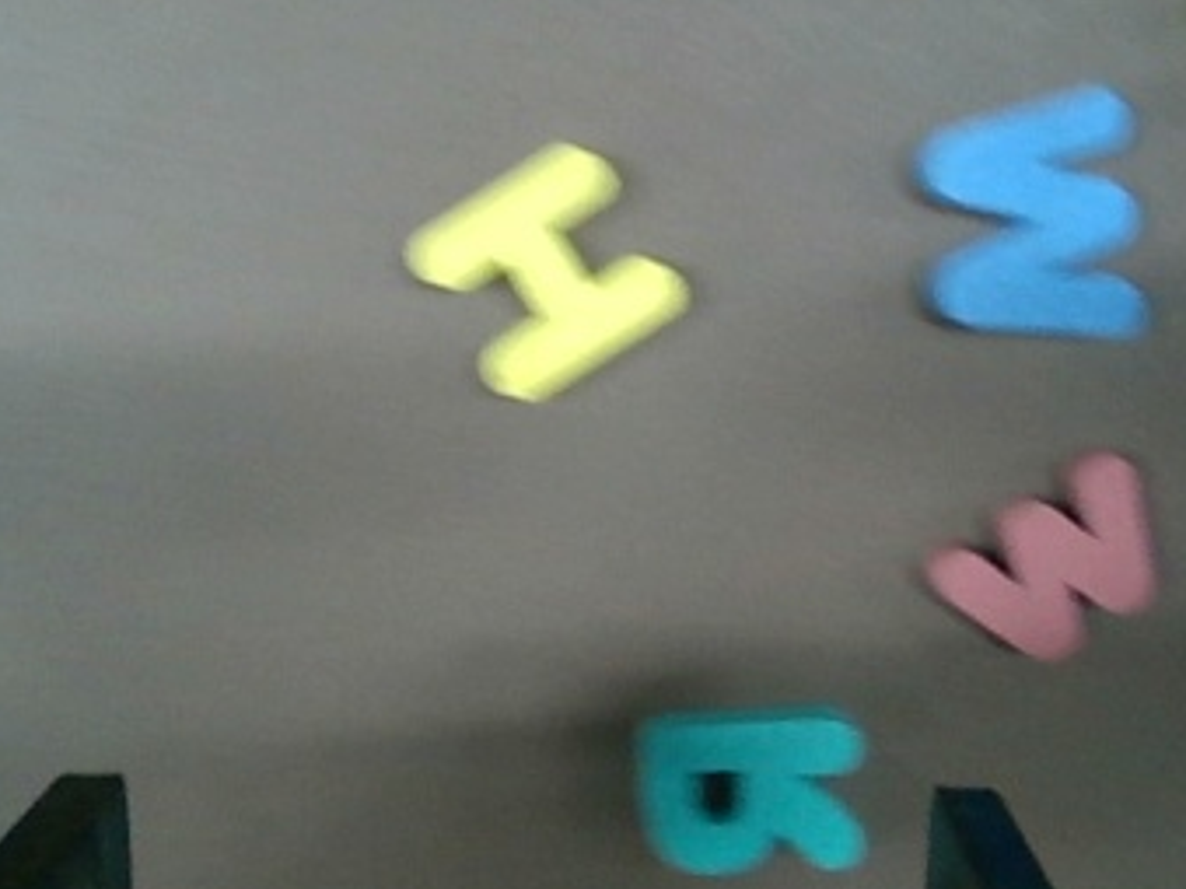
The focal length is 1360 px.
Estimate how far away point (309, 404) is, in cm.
21.2
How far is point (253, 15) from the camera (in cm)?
20.7
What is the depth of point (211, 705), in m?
0.216
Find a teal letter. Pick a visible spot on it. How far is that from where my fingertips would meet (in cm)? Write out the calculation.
Where the fingertips would meet: pixel (531, 853), depth ≈ 16.4 cm
Teal letter: pixel (746, 792), depth ≈ 21.2 cm
Ahead = object depth − fingertip depth = 21.2 − 16.4 = 4.8 cm
Right of the fingertips ≈ 3.1 cm
Down from the fingertips ≈ 0.9 cm
Distance = √(ahead² + right² + down²) = √(4.8² + 3.1² + 0.9²) = 5.8 cm
